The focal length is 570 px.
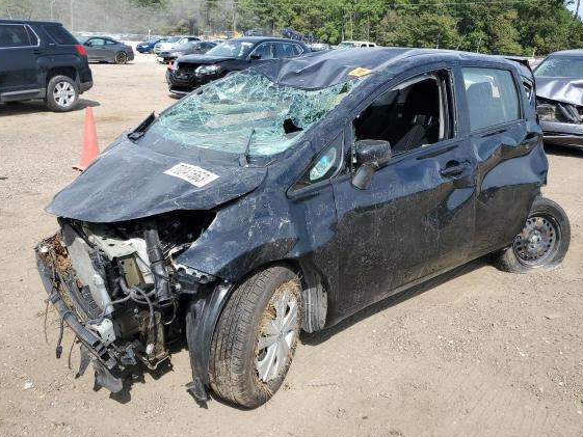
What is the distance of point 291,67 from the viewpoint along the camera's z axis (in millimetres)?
4021

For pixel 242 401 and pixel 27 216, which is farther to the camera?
pixel 27 216

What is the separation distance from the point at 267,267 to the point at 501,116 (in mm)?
2417

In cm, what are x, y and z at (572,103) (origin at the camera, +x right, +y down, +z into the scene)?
(454, -187, 928)

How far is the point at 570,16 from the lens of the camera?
66871mm

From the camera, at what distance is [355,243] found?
3.22 meters

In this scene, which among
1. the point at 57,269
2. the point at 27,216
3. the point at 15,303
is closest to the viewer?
the point at 57,269

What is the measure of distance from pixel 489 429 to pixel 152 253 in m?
1.93

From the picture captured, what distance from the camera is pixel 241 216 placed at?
9.11 feet

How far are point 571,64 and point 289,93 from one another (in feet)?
27.2

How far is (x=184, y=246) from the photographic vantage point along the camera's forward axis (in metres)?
2.79

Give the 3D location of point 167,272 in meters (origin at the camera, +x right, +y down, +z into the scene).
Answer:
(-0.59, 0.26, 2.72)

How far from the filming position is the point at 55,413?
9.71ft

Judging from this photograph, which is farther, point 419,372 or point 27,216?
point 27,216

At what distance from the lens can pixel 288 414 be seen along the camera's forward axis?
3012 millimetres

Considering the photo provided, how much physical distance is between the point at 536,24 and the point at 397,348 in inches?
2927

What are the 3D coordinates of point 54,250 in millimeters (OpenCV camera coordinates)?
(-1432, 194, 3458)

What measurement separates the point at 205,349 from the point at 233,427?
484 millimetres

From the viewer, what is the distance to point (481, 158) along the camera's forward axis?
3.94 metres

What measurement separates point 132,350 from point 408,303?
218cm

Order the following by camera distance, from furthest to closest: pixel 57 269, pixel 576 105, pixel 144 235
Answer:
pixel 576 105, pixel 57 269, pixel 144 235

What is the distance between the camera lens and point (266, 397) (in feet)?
9.91
